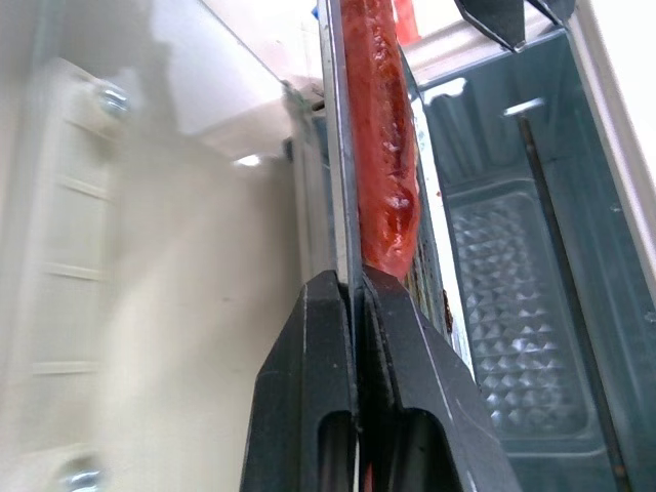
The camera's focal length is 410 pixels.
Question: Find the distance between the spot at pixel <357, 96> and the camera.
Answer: about 110 millimeters

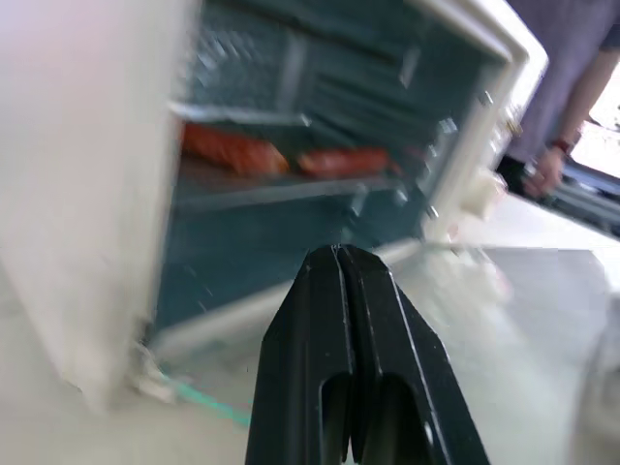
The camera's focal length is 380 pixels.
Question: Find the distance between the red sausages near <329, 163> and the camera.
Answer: about 339 millimeters

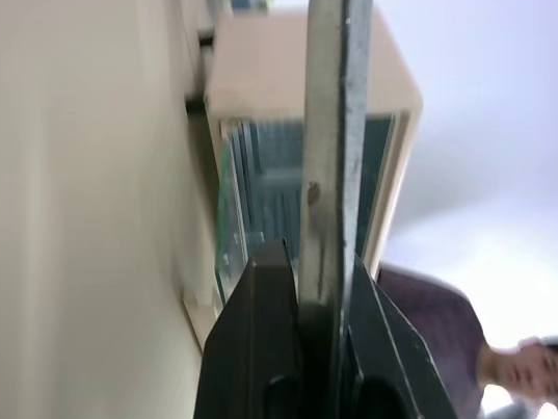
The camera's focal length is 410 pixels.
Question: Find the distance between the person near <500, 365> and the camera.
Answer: about 945 millimeters

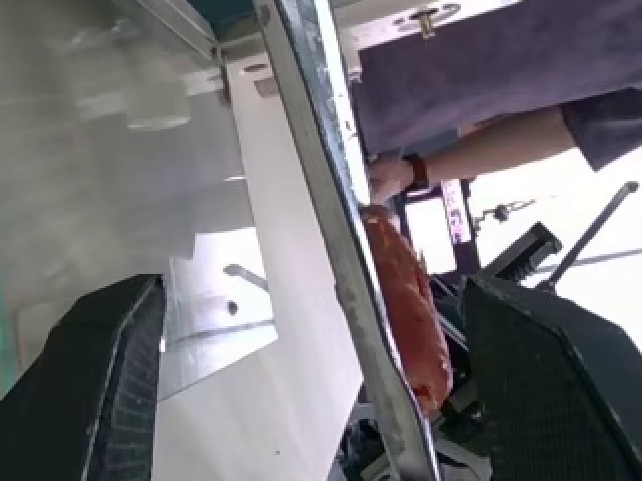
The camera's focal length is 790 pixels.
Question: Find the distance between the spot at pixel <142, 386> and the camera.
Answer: about 85 millimeters

